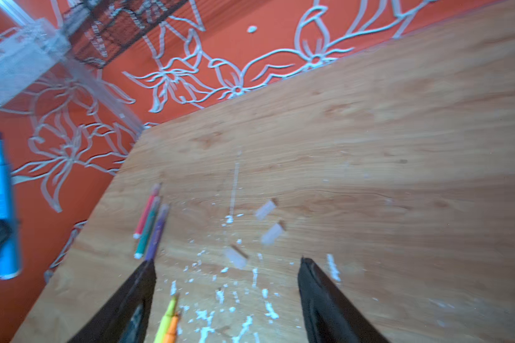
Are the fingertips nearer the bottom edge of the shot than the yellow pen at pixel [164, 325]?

no

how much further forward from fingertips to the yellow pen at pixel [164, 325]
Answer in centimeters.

about 10.7 cm

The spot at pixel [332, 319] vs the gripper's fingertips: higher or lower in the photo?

lower

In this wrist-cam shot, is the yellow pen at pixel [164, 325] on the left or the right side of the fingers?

left

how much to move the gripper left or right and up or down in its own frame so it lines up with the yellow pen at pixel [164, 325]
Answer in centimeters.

9.1 cm to the left, 27.0 cm down

